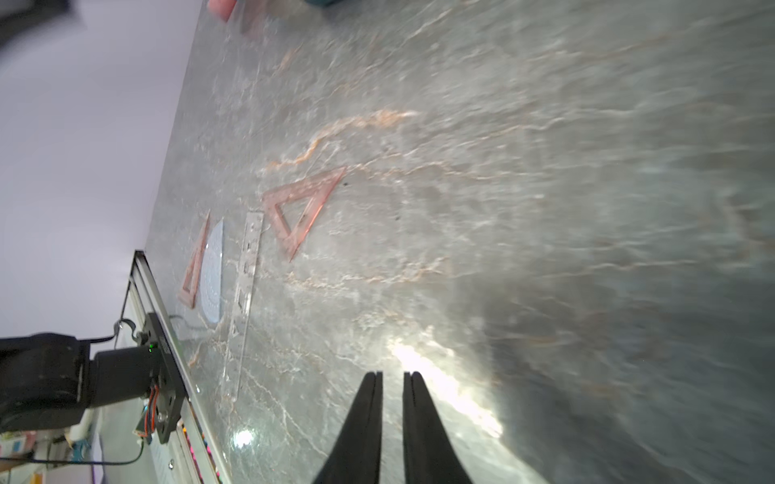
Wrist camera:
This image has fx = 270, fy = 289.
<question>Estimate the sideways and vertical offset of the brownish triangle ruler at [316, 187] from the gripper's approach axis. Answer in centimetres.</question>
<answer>left 5.6 centimetres, then up 2.7 centimetres</answer>
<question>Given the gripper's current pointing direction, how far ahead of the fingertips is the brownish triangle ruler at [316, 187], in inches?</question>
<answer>5.3 inches</answer>
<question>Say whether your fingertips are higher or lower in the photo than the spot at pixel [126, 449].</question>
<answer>higher</answer>
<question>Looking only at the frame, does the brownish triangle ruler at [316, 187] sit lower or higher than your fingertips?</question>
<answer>higher</answer>
